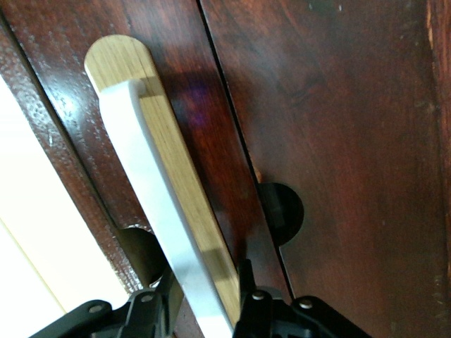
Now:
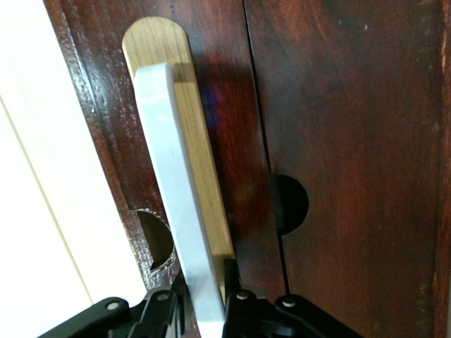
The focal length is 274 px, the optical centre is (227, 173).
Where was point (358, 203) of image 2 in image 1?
[357, 200]
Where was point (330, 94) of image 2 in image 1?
[310, 87]
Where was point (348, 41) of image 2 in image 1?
[322, 26]
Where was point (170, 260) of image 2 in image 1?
hidden
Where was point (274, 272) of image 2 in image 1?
[276, 285]
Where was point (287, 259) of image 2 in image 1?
[289, 270]
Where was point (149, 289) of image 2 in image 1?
hidden
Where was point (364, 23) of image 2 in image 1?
[338, 4]
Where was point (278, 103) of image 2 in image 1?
[255, 105]
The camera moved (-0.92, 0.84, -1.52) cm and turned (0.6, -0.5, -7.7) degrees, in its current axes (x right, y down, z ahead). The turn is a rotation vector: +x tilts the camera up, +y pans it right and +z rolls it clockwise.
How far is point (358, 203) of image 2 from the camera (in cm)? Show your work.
In image 1: (357, 200)
Lens distortion: small
Without the rotation = (357, 200) rotated by (-0.6, 0.5, 7.7) degrees = (355, 220)
Disparity in y = 220 - 203 = 17 px
Pixels from centre = 220 - 173 = 47 px
Depth = (focal length * move down - pixels from centre * move ahead) / disparity = (274 * 0.84 - 47 * (-1.52)) / 17 = (230.16 - (-71.44)) / 17 = 301.6 / 17 = 17.7 cm
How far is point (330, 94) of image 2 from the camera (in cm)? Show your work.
In image 1: (310, 87)
Lens distortion: small
Without the rotation = (310, 87) rotated by (-0.6, 0.5, 7.7) degrees = (323, 102)
Disparity in y = 102 - 94 = 8 px, too small to triangulate
Estimated depth: about 14.9 cm
